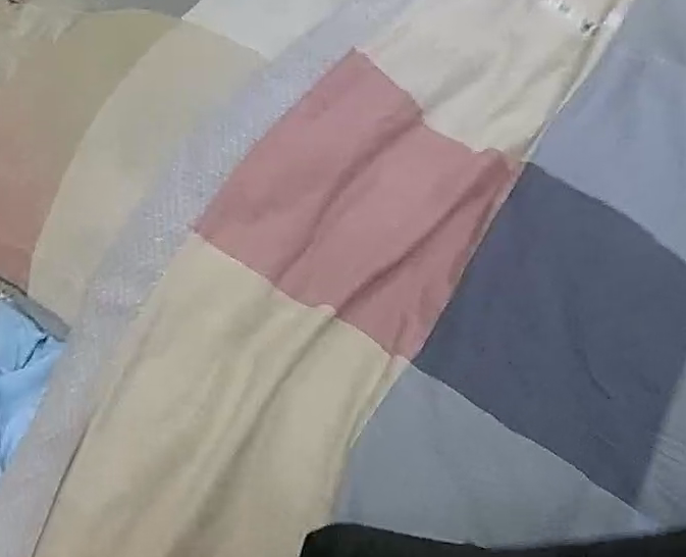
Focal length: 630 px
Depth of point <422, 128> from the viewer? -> about 46.5 cm
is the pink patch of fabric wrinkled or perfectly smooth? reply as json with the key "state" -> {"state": "wrinkled"}
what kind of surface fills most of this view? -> it's mostly fabric with big blocks of different colours, like bedding.
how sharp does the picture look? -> a bit soft and blurry
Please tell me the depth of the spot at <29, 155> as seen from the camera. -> about 42.5 cm
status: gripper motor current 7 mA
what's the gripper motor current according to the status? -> the gripper motor current is 7 mA.
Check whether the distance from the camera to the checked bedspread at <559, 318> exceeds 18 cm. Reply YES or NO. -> YES
